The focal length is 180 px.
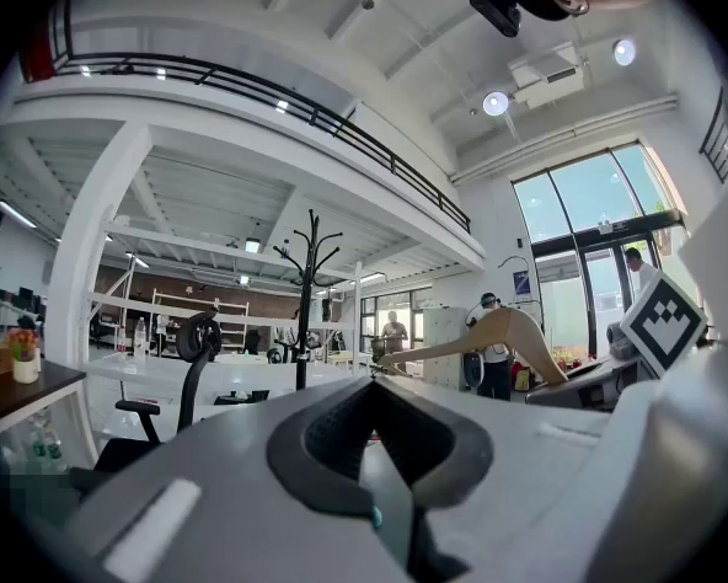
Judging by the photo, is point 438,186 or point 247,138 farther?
point 438,186

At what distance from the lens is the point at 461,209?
3948 mm

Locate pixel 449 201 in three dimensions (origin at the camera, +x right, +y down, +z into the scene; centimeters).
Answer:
(167.8, -177.2, 320.9)

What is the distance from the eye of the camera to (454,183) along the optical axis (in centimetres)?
386.3

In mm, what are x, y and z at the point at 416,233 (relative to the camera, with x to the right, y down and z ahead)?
(674, -753, 2270)

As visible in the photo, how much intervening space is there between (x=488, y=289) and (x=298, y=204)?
12.492 feet

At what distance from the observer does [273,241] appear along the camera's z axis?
2694 mm

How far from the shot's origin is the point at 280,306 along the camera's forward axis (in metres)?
5.081

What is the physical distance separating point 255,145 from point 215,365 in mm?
1778

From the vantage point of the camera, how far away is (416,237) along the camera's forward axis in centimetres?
241.0

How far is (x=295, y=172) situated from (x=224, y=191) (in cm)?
122.1

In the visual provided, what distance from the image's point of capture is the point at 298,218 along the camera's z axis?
8.083 feet

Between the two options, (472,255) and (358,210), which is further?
(472,255)

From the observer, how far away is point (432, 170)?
3.445 metres

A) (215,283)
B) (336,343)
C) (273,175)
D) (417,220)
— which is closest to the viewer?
(273,175)

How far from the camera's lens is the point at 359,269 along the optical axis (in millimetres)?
1633

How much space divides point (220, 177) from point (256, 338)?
4.107 meters

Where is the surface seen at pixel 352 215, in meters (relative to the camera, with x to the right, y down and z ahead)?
(-0.162, -1.031, 2.407)

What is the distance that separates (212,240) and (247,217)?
3.811 feet

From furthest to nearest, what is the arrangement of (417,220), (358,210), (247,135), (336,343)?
(336,343), (417,220), (358,210), (247,135)

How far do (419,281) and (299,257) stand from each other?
3.004 metres

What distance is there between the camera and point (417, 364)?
4522 millimetres

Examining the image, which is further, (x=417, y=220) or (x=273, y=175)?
(x=417, y=220)
